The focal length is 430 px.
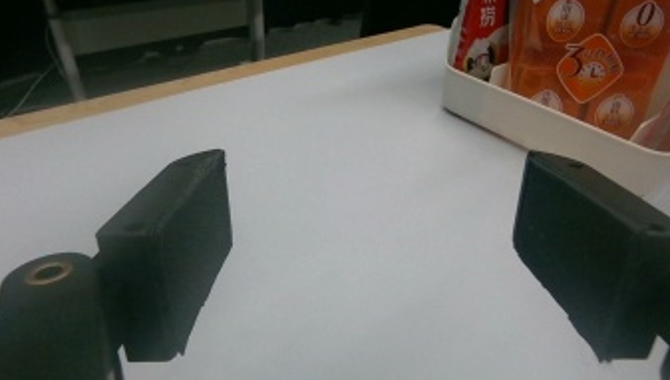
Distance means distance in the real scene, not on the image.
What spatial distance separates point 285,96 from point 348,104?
2.72 inches

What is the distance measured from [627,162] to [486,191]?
0.110 metres

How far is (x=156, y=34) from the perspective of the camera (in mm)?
1689

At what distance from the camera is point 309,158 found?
1.231 feet

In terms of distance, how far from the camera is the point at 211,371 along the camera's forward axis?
216mm

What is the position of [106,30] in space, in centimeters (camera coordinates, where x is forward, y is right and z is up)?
(156.9, -82.1, 57.2)

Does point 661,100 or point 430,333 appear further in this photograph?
point 661,100

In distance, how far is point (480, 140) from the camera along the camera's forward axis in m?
0.417

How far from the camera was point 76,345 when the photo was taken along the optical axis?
5.6 centimetres

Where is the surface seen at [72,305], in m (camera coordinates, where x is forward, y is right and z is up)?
(0.063, -0.038, -0.017)

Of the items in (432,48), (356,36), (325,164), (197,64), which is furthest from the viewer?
(356,36)

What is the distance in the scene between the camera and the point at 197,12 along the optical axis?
1736mm

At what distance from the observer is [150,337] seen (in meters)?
0.077

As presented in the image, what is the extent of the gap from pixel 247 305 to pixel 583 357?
19.3cm

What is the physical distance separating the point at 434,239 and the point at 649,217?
0.766ft

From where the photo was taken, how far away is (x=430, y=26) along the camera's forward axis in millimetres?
752

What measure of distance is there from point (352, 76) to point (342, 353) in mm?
369

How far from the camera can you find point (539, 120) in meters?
0.373

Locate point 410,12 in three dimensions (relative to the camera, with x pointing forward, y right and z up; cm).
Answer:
(152.2, 26.8, 62.6)

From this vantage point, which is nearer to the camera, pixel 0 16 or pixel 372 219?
pixel 372 219

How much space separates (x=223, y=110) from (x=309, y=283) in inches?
9.34

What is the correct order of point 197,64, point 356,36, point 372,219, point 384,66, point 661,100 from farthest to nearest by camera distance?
1. point 356,36
2. point 197,64
3. point 384,66
4. point 661,100
5. point 372,219

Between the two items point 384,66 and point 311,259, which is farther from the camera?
point 384,66
